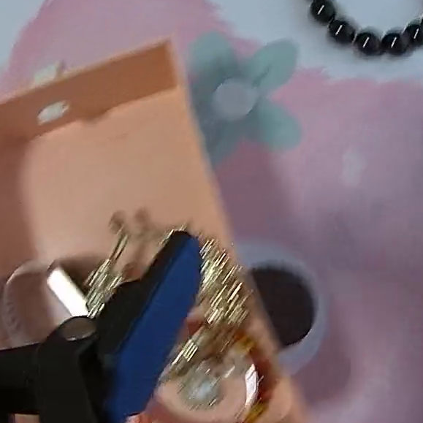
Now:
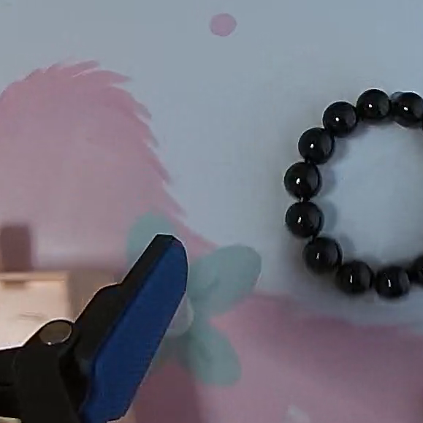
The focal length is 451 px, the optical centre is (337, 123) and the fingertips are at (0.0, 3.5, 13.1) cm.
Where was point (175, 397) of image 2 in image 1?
[251, 168]
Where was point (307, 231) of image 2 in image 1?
[326, 18]
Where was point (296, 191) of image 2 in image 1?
out of view
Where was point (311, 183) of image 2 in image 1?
out of view
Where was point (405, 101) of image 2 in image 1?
out of view
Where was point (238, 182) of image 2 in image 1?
out of view
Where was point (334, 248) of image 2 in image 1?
[348, 26]
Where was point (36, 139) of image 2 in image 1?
[100, 9]
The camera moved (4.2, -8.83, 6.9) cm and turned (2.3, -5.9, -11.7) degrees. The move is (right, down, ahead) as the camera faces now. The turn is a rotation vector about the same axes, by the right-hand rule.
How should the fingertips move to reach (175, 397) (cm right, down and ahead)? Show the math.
Match in image 1: (251, 168)
Lens distortion: too large to triangulate
Depth by eye ≈ 15.0 cm
Right of the camera ≈ -6.6 cm
Down from the camera ≈ 11.2 cm
Offset = (right, down, depth) − fingertips = (-6.6, 11.2, 15.0) − (0.0, 3.5, 13.1) = (-6.6, 7.7, 1.9) cm
Is that point where the fingertips would close? no
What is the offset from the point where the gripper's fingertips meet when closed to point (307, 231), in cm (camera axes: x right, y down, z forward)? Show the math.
Match in image 1: (326, 18)
Lens distortion: small
Without the rotation = (326, 18) rotated by (-2.3, 5.9, 11.7) degrees = (392, 41)
Shift in y = 41 − 231 = -190 px
Pixels from centre = 41 − 123 = -82 px
Depth = (focal length × move down − pixels from centre × move ahead) ÷ shift = (451 × (-8.83) − (-82) × 6.9) ÷ (-190) = (-3982.33 − (-565.8)) ÷ (-190) = -3416.53 ÷ (-190) = 18.0 cm
Right of the camera = (x − centre x) × depth ÷ focal length = (307 − 337) × 18.0 ÷ 451 = -1.2 cm
Down from the camera = (y − centre y) × depth ÷ focal length = (231 − 123) × 18.0 ÷ 451 = 4.3 cm
Offset = (right, down, depth) − fingertips = (-1.2, 4.3, 18.0) − (0.0, 3.5, 13.1) = (-1.2, 0.8, 4.9) cm
Is that point where the fingertips would close? no
